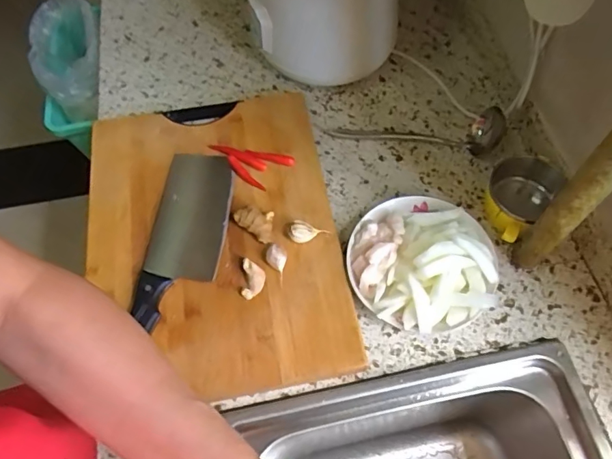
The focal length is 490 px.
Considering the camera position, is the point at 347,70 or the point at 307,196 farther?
the point at 347,70

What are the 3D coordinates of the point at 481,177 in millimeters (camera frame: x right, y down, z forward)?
(236, -70, 644)

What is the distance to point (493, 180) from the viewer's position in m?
0.641

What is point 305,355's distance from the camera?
52.0 centimetres

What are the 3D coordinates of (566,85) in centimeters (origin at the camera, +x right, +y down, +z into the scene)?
(33.1, -18.3, 60.4)

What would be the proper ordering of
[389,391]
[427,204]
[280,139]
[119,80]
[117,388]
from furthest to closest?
[119,80]
[280,139]
[427,204]
[389,391]
[117,388]

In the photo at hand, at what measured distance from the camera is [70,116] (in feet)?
2.657

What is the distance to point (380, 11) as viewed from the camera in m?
0.577

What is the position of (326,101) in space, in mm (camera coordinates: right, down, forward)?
(32, -191, 726)

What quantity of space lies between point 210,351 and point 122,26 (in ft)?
1.905

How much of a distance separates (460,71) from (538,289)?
36.6 centimetres

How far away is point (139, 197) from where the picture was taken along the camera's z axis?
62.6 cm

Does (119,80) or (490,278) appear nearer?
(490,278)

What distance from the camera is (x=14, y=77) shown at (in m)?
2.037

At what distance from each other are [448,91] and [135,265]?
50.1cm

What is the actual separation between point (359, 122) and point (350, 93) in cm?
5.9

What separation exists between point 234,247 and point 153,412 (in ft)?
0.947

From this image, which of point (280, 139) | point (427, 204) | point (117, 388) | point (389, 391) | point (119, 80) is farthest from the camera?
point (119, 80)

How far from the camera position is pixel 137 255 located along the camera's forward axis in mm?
585

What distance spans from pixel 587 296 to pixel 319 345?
32.0 cm

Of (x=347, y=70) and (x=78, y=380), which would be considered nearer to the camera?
(x=78, y=380)

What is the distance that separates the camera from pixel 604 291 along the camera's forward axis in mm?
553

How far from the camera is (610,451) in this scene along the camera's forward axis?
0.481 meters
